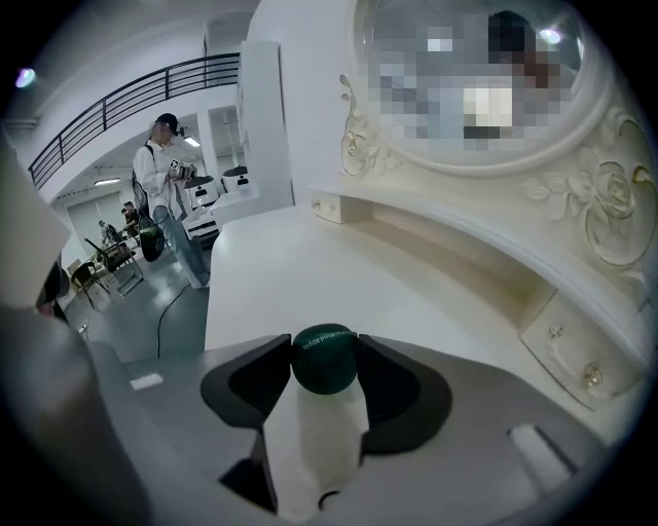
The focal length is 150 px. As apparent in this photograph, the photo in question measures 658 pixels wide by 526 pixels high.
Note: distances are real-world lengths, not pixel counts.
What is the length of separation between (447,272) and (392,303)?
116mm

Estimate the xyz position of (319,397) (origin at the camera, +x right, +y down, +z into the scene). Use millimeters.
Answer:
(-5, 105, 97)

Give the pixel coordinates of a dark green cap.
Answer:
(325,363)

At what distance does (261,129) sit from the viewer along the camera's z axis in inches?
31.18

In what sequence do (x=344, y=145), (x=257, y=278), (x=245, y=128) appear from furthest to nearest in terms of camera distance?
(x=245, y=128)
(x=344, y=145)
(x=257, y=278)

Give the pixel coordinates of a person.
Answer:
[166,174]

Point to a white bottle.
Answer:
(327,437)

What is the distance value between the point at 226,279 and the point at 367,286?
8.53 inches

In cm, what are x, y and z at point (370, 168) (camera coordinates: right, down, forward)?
(11.5, -23.6, 36.0)

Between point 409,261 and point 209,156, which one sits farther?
point 209,156

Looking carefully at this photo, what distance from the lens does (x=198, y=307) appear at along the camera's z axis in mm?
1085

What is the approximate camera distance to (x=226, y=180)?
2.011m

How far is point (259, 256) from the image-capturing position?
28.0 centimetres

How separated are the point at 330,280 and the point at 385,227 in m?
0.222

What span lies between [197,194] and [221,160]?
1.720m

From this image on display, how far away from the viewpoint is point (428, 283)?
0.188 m

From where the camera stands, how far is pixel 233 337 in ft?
0.466

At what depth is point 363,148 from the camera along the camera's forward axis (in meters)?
0.345

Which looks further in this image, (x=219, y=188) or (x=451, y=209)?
(x=219, y=188)

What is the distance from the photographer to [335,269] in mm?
229
